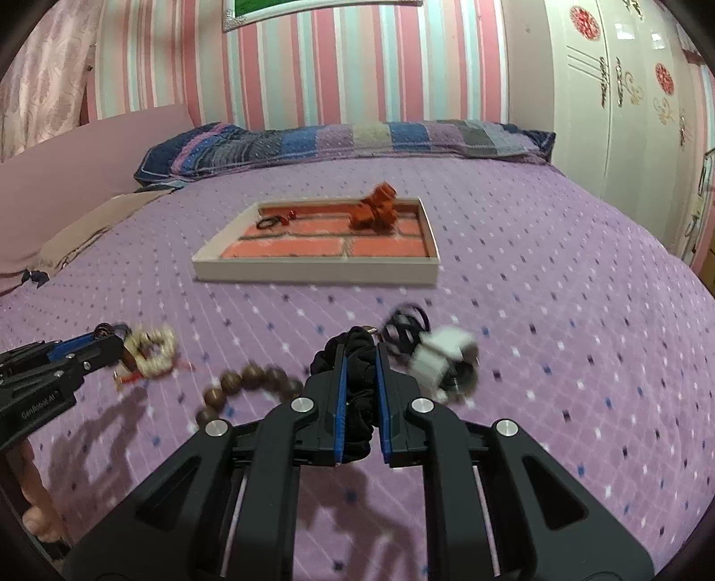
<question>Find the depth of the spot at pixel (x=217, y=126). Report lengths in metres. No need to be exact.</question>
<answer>Close to 1.47m.</answer>
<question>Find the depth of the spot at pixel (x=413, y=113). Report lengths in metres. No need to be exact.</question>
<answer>Close to 1.49m.</answer>
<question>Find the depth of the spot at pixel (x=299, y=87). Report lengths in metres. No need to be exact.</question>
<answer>Close to 1.44m.</answer>
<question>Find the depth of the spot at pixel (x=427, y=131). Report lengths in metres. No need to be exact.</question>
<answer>Close to 1.06m.</answer>
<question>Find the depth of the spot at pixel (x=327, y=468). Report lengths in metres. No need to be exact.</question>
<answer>Close to 0.15m.</answer>
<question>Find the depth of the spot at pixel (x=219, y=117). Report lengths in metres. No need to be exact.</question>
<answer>Close to 1.56m.</answer>
